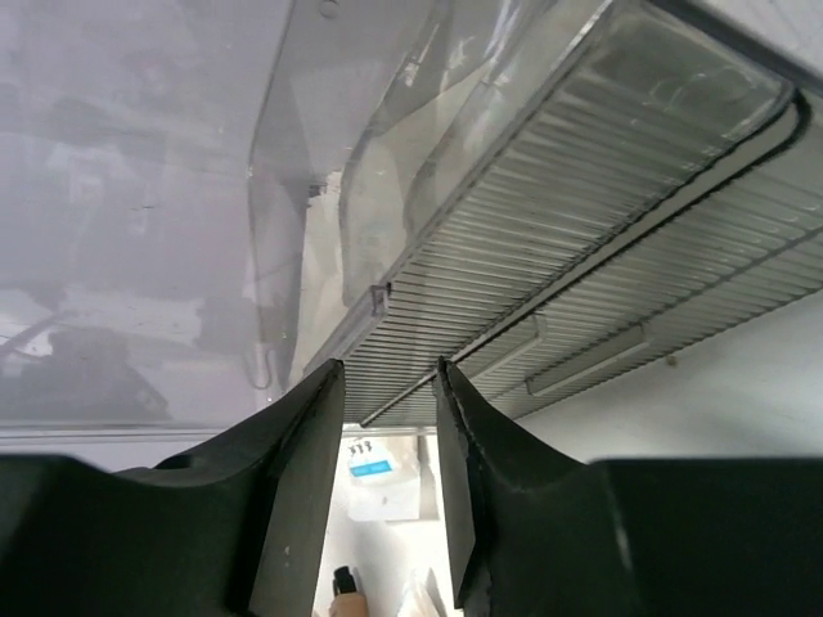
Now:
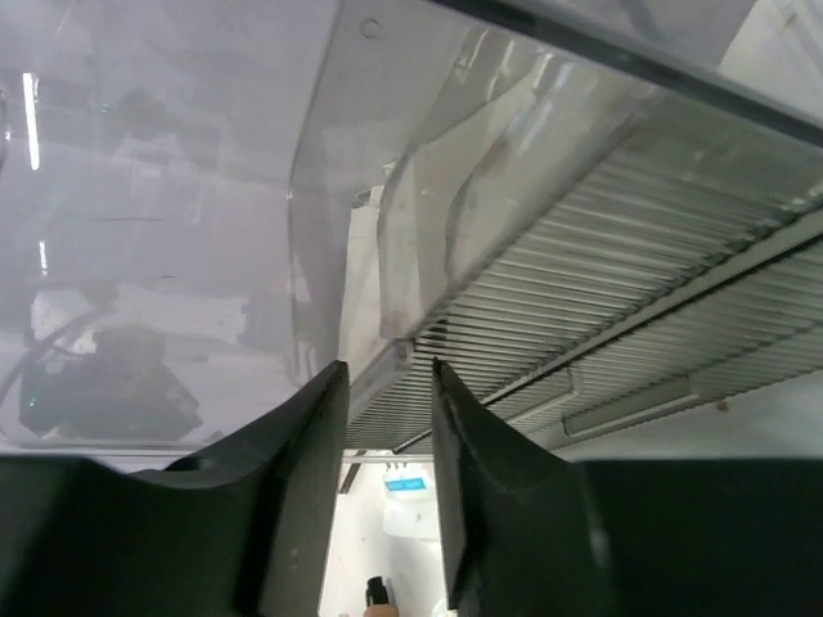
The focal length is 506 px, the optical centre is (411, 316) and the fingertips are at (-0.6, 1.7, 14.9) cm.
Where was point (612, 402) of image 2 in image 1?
[574, 357]
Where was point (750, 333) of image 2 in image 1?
[696, 273]
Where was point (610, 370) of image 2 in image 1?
[570, 318]
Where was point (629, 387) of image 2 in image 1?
[588, 338]
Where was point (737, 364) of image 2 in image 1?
[685, 309]
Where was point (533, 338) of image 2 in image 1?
[493, 291]
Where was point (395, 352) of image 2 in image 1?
[371, 300]
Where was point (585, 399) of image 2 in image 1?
[547, 353]
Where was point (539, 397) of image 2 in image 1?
[503, 350]
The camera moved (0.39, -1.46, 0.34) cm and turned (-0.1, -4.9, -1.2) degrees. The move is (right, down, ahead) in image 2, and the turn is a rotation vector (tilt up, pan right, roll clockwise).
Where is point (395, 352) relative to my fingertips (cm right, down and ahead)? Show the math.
Match in image 1: (371, 300)
Lens distortion: small
Corrected for the turn = (371, 300) rotated by (0.1, 4.9, 1.2) degrees = (415, 299)
Parallax in y = 299 - 352 = -53 px
Pixels from centre = 299 - 316 = -17 px
Depth = (focal length · move down - pixels from centre · move ahead) / parallax = (506 · (-1.46) - (-17) · 0.34) / (-53) = (-738.76 - (-5.78)) / (-53) = -732.98 / (-53) = 13.8 cm
Right of the camera = (x - centre x) · depth / focal length = (395 - 411) · 13.8 / 506 = -0.4 cm
Down from the camera = (y - centre y) · depth / focal length = (352 - 316) · 13.8 / 506 = 1.0 cm
From the fingertips = (right, down, depth) - fingertips = (-0.4, 1.0, 13.8) - (-0.6, 1.7, 14.9) = (0.2, -0.7, -1.1) cm
Between the fingers? maybe
